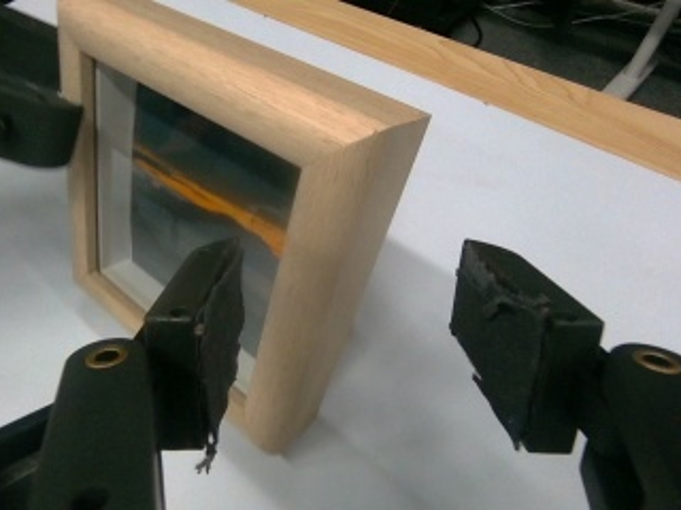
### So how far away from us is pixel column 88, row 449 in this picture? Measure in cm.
About 4.9 cm.

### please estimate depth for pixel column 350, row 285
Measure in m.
About 0.129 m.

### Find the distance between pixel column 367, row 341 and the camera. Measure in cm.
About 19.9 cm.

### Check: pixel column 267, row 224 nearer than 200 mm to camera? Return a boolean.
True

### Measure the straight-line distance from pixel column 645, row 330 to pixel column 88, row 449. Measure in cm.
About 22.6 cm.

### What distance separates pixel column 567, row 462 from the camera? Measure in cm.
About 17.3 cm.

